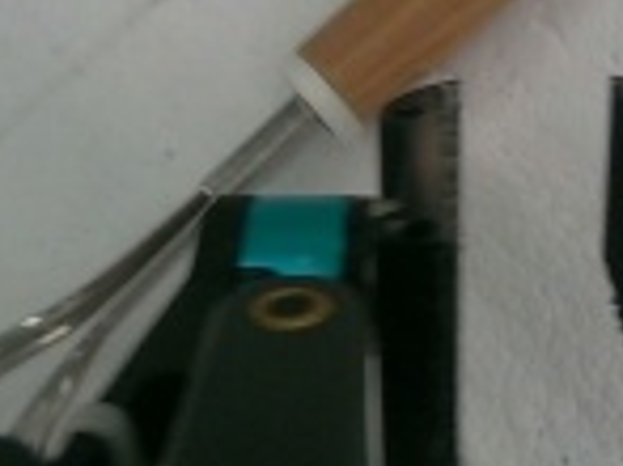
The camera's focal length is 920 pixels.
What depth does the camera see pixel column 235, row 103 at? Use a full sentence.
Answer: The z-distance from the camera to pixel column 235, row 103 is 0.162 metres.
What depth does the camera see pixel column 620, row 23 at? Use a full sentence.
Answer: The z-distance from the camera to pixel column 620, row 23 is 0.150 metres.
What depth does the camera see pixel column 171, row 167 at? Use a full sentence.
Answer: The z-distance from the camera to pixel column 171, row 167 is 0.164 metres.
